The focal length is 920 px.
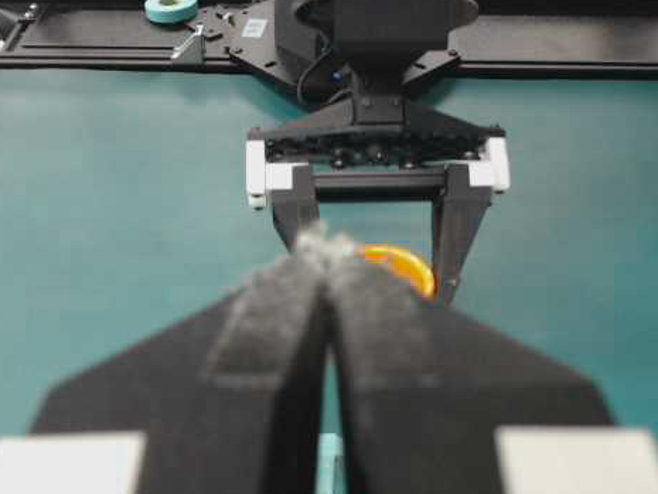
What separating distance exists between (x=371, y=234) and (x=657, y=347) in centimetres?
20.4

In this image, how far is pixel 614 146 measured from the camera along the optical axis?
29.49 inches

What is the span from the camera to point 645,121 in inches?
30.99

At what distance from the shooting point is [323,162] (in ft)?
1.60

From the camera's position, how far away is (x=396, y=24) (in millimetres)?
431

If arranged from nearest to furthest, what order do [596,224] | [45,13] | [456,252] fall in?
[456,252]
[596,224]
[45,13]

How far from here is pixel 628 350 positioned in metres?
0.55

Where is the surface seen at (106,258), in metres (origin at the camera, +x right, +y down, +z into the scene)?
(-0.149, 0.008, 0.620)

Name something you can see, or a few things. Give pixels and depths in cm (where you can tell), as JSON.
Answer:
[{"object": "tape roll", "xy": [171, 6], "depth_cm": 95.2}, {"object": "cup", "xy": [403, 268]}]

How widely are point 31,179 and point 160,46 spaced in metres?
0.25

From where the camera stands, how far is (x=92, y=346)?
1.798 ft

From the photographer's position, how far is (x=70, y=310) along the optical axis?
1.886 ft

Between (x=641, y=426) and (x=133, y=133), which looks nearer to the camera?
(x=641, y=426)

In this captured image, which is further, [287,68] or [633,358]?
[287,68]

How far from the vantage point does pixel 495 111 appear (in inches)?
31.50

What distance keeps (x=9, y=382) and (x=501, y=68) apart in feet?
1.75

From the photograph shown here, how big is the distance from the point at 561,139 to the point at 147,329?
386 mm

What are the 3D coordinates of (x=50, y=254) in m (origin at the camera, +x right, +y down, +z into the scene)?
(-0.188, 0.005, 0.623)
